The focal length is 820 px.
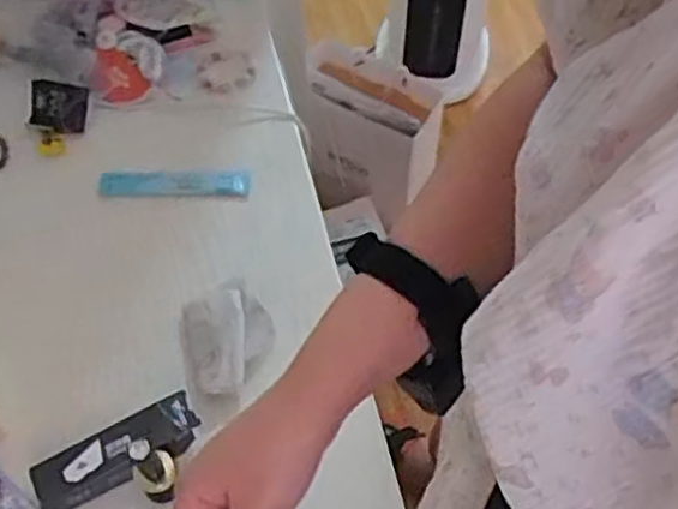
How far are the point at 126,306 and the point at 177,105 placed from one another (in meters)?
0.25

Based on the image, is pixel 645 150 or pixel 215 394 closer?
pixel 645 150

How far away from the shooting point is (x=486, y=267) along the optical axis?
44.2cm

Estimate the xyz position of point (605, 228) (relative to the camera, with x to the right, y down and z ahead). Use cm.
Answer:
(8.1, -0.8, 25.1)

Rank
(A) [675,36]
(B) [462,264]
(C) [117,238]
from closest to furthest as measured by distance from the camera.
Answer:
(A) [675,36], (B) [462,264], (C) [117,238]

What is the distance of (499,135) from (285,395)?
18.2 cm

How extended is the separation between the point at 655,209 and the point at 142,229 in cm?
64.6

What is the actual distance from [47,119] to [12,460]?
37.3 centimetres

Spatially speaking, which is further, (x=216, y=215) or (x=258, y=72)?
(x=258, y=72)

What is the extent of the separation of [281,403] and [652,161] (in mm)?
260

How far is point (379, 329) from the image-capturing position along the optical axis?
1.457 feet

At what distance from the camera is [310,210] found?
0.82m

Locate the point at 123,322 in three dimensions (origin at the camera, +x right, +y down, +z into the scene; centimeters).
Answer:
(-19.7, 6.2, 74.4)

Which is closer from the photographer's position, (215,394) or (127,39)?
(215,394)

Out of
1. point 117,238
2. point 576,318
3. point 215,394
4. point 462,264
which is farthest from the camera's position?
point 117,238

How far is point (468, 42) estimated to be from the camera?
1.91m

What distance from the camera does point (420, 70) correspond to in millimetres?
1876

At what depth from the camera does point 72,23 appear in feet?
3.04

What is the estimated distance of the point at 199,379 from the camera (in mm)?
710

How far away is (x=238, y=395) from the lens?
71.1cm

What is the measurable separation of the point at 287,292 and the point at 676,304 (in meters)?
0.53

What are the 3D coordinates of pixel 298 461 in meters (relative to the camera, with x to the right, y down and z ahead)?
(-0.022, 0.109, 0.434)

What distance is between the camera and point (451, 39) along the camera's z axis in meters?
1.86
